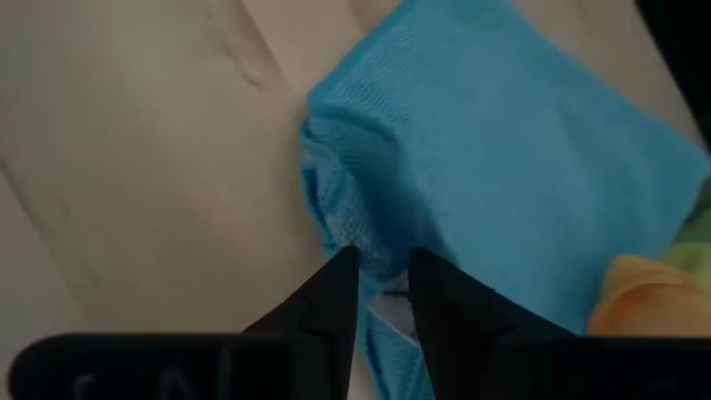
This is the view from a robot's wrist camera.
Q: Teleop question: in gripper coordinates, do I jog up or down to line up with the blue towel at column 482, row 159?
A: Up.
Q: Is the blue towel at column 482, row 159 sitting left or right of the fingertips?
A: Right.
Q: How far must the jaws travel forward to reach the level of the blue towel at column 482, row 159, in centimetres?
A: 5.1 cm.
